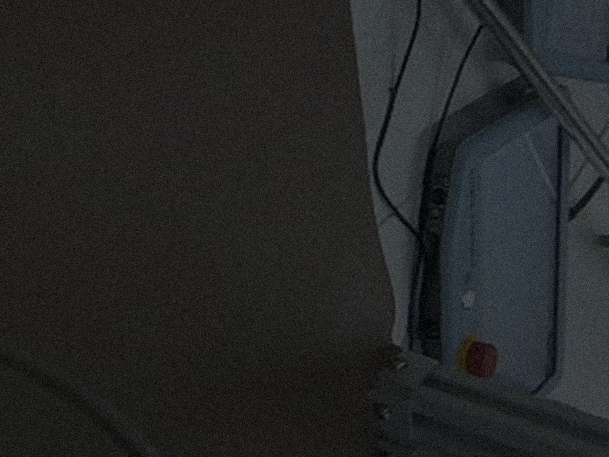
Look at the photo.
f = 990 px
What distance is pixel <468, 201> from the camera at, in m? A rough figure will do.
0.77 meters
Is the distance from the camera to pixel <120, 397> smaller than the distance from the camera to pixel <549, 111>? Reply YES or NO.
YES
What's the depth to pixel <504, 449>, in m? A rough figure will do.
0.55 meters
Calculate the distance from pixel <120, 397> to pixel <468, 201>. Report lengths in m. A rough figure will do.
0.44 meters
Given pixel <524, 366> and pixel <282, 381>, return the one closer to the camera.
pixel <282, 381>
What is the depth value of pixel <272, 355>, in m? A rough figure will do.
0.46 meters
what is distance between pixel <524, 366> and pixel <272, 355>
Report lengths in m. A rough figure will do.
0.48 meters
